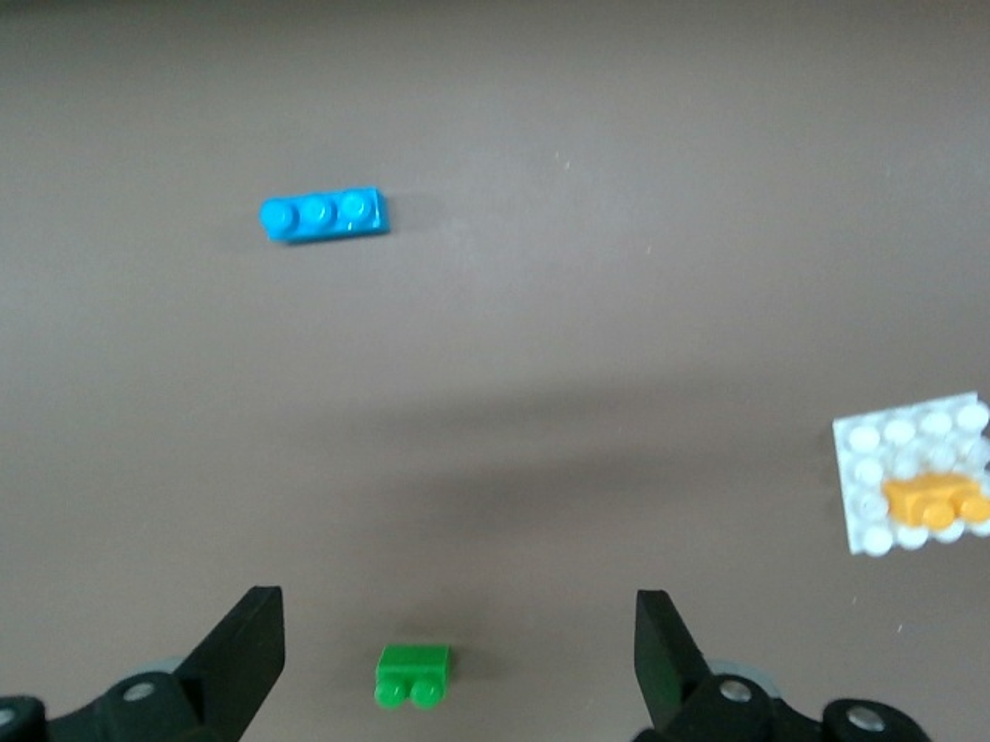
How wide does the hand have to open to take the blue three-stud brick seen at <351, 212>? Round it.

Approximately 4 cm

How wide should I open the fingers to get around the green two-stud brick seen at <413, 671>? Round it.

Approximately 6 cm

how long is the blue three-stud brick seen at <351, 212> actually, not in the image
Round it.

Approximately 10 cm

distance camera the blue three-stud brick seen at <351, 212>
Round it.

Approximately 47 cm

What's the as-the-crow-flies distance from the blue three-stud brick seen at <351, 212> to the green two-stud brick seen at <413, 671>? Round it.

Approximately 40 cm

